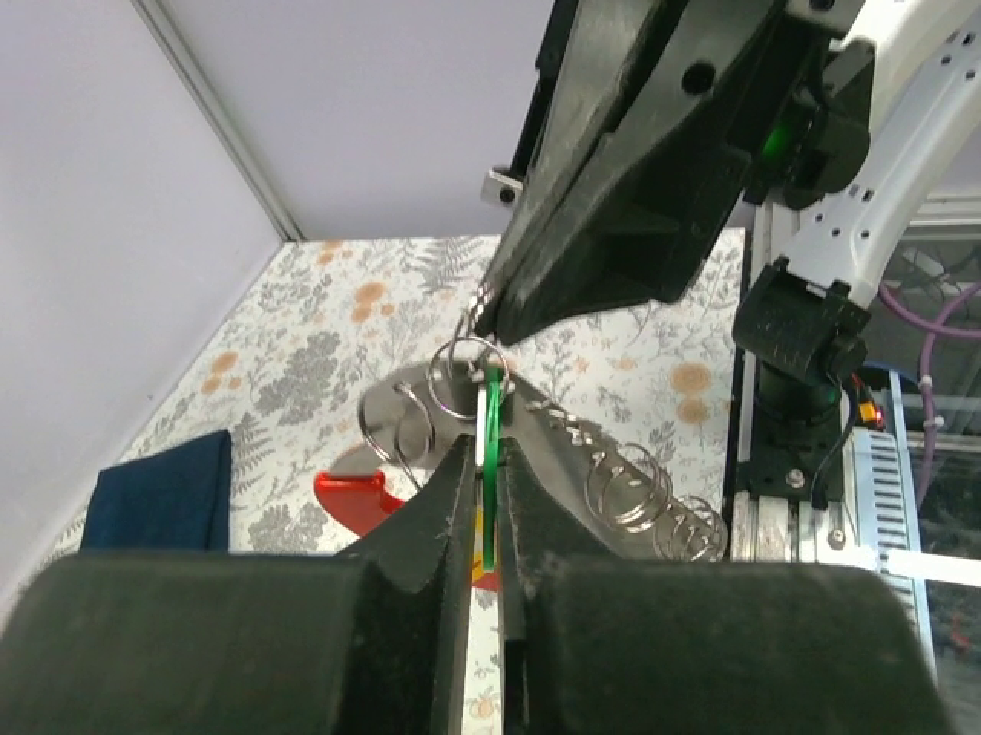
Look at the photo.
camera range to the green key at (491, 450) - 13 cm
